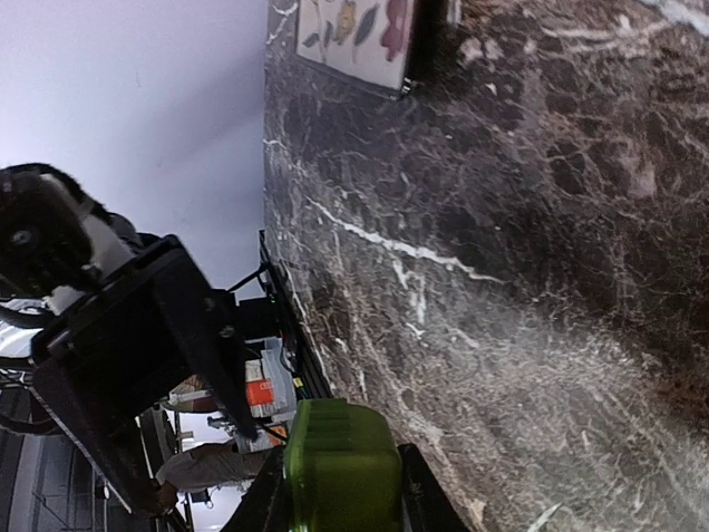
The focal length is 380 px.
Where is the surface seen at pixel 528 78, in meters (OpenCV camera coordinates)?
(0.063, -0.067, 0.116)

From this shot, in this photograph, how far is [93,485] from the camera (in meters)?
3.586

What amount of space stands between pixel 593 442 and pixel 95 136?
0.734m

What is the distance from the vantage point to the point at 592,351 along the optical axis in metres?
0.108

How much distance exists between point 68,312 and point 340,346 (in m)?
0.245

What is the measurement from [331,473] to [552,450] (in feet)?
0.334

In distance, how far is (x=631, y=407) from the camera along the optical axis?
92 mm

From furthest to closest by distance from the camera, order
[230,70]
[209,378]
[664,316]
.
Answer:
[230,70] → [209,378] → [664,316]

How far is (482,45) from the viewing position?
0.439 ft

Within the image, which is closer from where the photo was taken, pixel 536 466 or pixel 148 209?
pixel 536 466

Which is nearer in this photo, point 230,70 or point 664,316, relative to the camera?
point 664,316

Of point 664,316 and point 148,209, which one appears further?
point 148,209

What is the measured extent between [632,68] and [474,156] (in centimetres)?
8.0

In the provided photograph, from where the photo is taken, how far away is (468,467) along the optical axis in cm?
17.7

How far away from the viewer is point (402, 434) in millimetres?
247

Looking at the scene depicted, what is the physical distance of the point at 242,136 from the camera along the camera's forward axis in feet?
2.023

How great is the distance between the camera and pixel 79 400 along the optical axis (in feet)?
0.402

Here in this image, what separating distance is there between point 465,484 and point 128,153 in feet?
2.205

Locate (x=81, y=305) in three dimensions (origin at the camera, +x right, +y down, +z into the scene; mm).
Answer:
(-128, 18, 148)

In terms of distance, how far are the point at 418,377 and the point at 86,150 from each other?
653mm

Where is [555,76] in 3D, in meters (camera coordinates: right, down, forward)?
(0.068, -0.063, 0.105)

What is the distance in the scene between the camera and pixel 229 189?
659mm

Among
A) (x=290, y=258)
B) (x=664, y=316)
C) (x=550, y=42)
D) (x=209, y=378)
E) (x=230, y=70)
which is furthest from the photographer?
(x=230, y=70)
